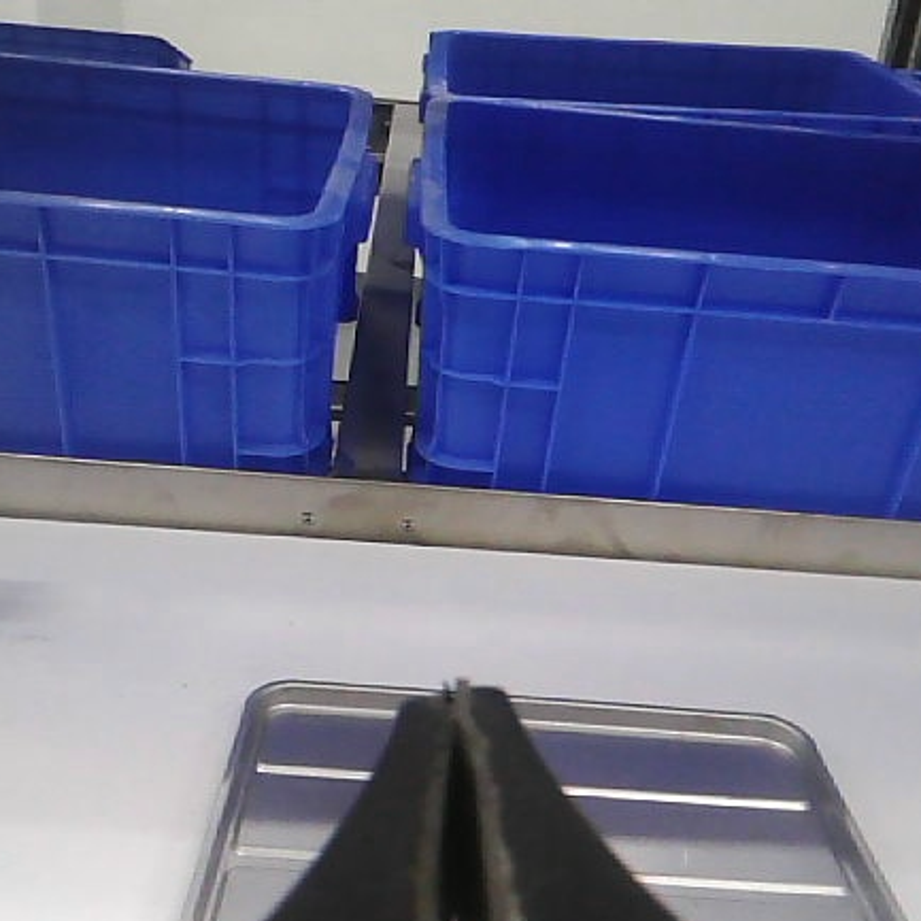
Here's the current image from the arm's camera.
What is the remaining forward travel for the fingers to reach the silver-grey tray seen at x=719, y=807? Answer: Close to 24.1 centimeters.
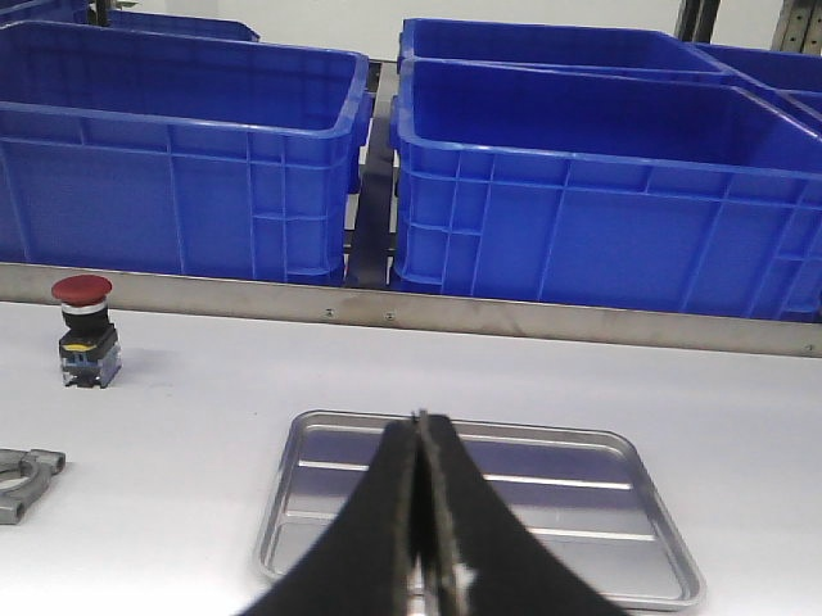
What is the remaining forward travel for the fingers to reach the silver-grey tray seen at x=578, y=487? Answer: Close to 24.1 centimeters.
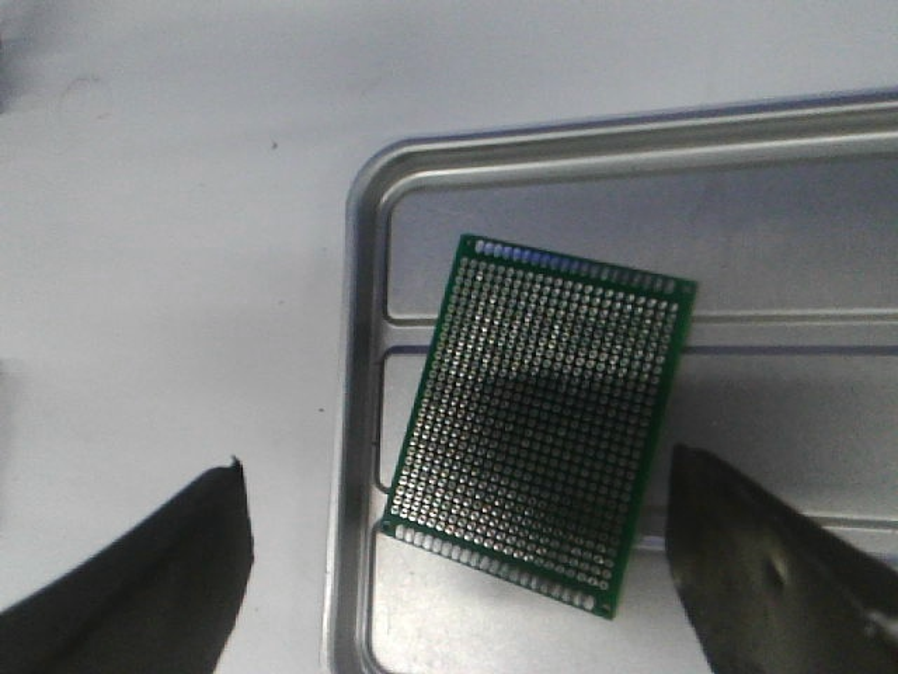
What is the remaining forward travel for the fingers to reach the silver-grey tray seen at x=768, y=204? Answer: Close to 6.7 centimeters.
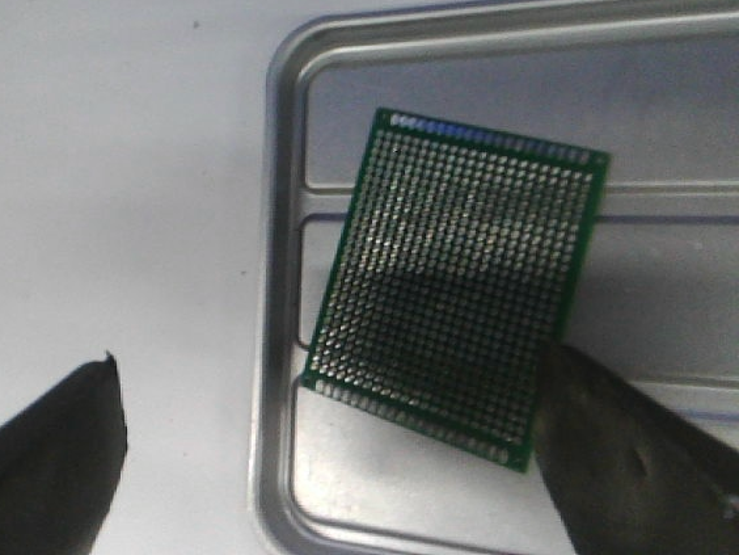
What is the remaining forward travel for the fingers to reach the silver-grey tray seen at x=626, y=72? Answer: Close to 6.6 centimeters.
